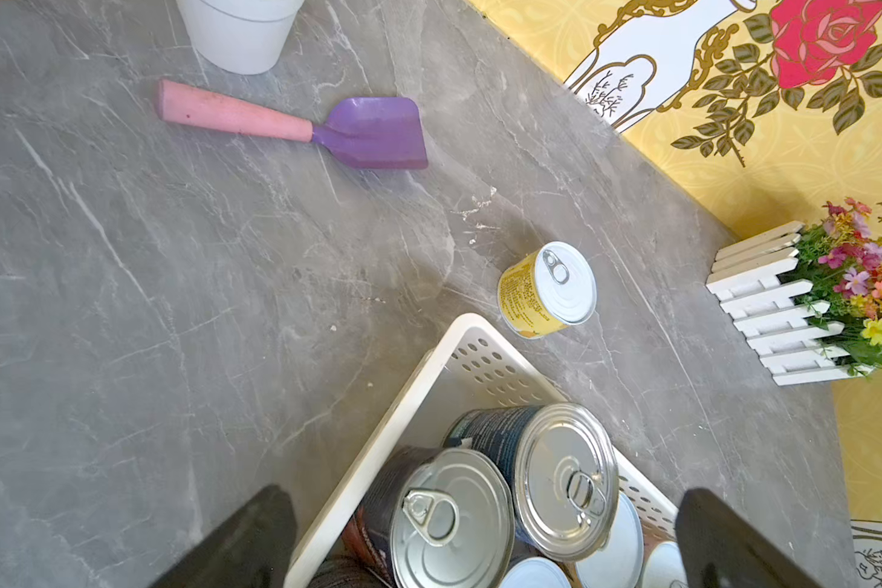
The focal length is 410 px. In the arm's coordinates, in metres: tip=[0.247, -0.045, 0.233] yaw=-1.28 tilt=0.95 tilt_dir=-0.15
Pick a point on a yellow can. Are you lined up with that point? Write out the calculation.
Yellow can: pixel (546, 293)
Where the gripper would land if lowered vertically: (308, 466)
Offset right in the image ≈ 0.171 m
Offset up in the image ≈ 0.131 m
Image right, in the arm's axes = (cos(yaw), sin(yaw)) = (cos(-1.28), sin(-1.28)) = (0.287, -0.958)
Image up, in the arm's axes = (-sin(yaw), cos(yaw)) = (0.958, 0.287)
Move = offset right × image right + offset up × image up = 0.171 × (0.287, -0.958) + 0.131 × (0.958, 0.287) = (0.175, -0.126) m
Goal = tip + move = (0.247, -0.045) + (0.175, -0.126) = (0.422, -0.171) m
Distance to move = √(0.175² + (-0.126)²) = 0.216 m
Lined up (within 0.02 m)? 0.216 ≥ 0.02, so no
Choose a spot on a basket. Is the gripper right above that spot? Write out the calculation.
Basket: pixel (473, 373)
Where the gripper would land if lowered vertically: (308, 466)
Offset right in the image ≈ 0.118 m
Offset up in the image ≈ 0.066 m
Image right, in the arm's axes = (cos(yaw), sin(yaw)) = (cos(-1.28), sin(-1.28)) = (0.287, -0.958)
Image up, in the arm's axes = (-sin(yaw), cos(yaw)) = (0.958, 0.287)
Move = offset right × image right + offset up × image up = 0.118 × (0.287, -0.958) + 0.066 × (0.958, 0.287) = (0.097, -0.094) m
Goal = tip + move = (0.247, -0.045) + (0.097, -0.094) = (0.344, -0.139) m
Distance to move = √(0.097² + (-0.094)²) = 0.135 m
Lined up (within 0.02 m)? 0.135 ≥ 0.02, so no
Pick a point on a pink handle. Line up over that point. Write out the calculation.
Pink handle: pixel (187, 106)
Where the gripper would land if lowered vertically: (308, 466)
Offset right in the image ≈ -0.113 m
Offset up in the image ≈ 0.218 m
Image right, in the arm's axes = (cos(yaw), sin(yaw)) = (cos(-1.28), sin(-1.28)) = (0.287, -0.958)
Image up, in the arm's axes = (-sin(yaw), cos(yaw)) = (0.958, 0.287)
Move = offset right × image right + offset up × image up = -0.113 × (0.287, -0.958) + 0.218 × (0.958, 0.287) = (0.176, 0.171) m
Goal = tip + move = (0.247, -0.045) + (0.176, 0.171) = (0.423, 0.126) m
Distance to move = √(0.176² + 0.171²) = 0.245 m
Lined up already (within 0.02 m)? 0.245 ≥ 0.02, so no
